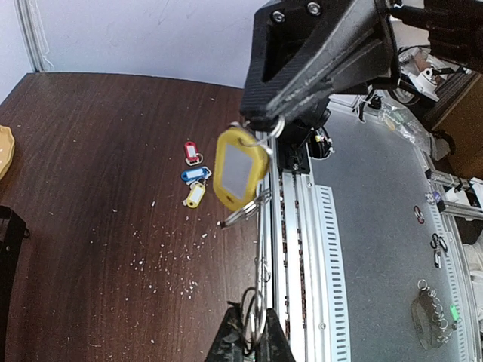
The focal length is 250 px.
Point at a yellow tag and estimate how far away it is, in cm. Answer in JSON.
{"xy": [198, 188], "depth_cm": 44.3}
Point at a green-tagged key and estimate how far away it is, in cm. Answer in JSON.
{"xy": [453, 309], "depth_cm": 42.5}
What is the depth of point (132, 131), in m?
0.480
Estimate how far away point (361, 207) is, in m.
0.514
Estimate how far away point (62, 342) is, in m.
0.255
